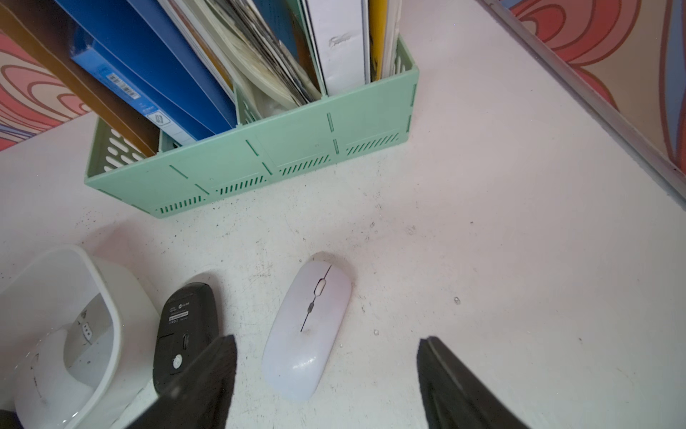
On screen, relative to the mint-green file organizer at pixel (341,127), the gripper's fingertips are lower.
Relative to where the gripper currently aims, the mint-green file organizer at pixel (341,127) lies 0.8 cm to the right and 5.3 cm up.
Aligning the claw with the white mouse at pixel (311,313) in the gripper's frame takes 2.0 cm to the left and 8.2 cm down.
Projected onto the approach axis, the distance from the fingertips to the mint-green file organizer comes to 19.0 cm.
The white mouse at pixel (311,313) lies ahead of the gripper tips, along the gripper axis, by 9.2 cm.
